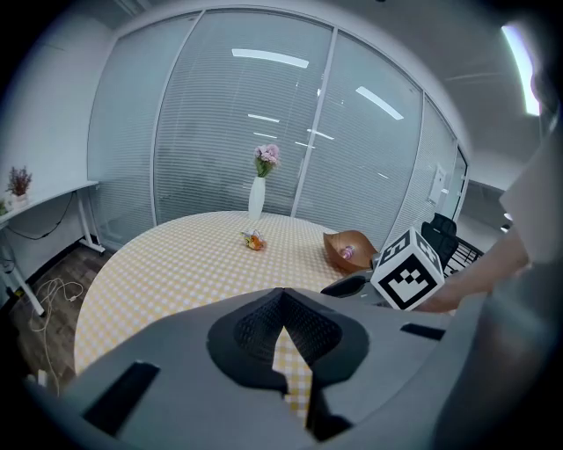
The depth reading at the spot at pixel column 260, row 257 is 38.2 cm.
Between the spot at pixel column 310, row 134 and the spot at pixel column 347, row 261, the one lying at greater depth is the spot at pixel column 310, row 134.
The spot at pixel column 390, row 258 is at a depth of 13.3 cm.
